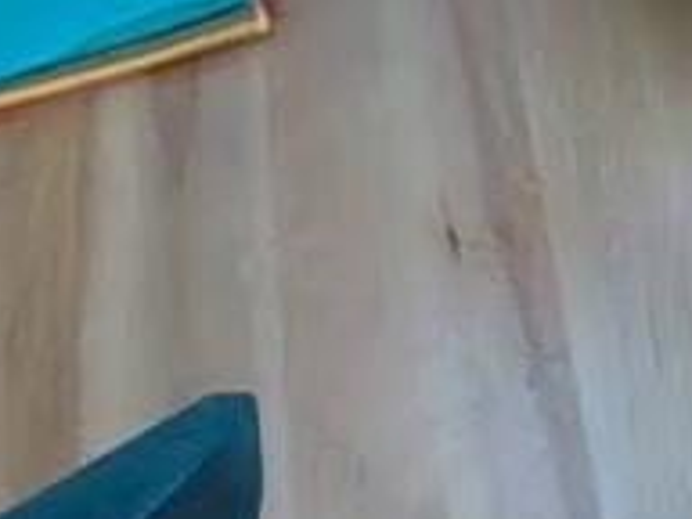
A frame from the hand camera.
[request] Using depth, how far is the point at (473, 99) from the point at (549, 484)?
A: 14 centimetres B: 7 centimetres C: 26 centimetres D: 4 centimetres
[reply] A
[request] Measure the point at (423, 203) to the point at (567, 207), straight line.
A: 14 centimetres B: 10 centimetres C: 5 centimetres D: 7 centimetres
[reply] C
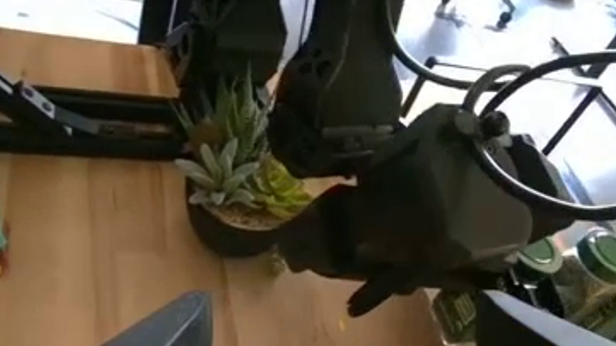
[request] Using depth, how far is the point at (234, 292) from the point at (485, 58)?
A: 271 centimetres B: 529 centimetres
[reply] A
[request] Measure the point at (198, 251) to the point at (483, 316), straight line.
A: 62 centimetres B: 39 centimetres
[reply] B
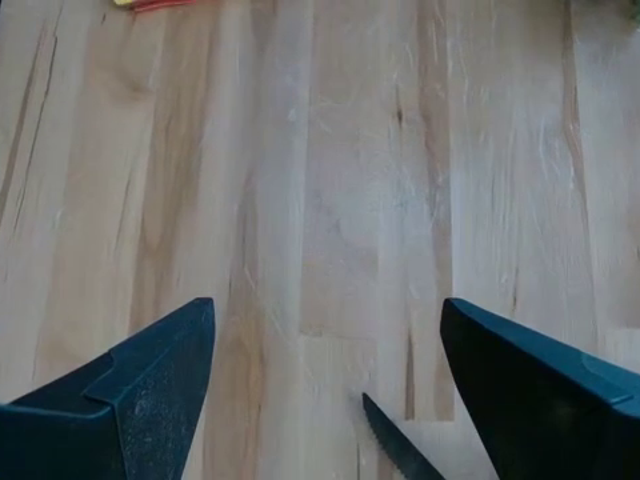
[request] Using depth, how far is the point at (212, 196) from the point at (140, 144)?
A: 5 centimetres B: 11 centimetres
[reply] A
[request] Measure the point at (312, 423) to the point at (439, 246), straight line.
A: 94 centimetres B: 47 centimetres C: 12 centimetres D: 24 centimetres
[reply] C
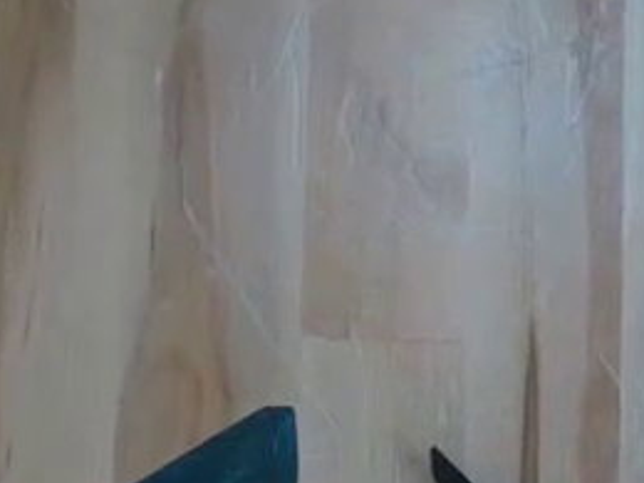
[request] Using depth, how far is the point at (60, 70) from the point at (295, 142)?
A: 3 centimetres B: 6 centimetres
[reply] B
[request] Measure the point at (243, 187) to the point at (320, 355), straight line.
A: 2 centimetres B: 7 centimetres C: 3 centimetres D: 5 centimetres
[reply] D
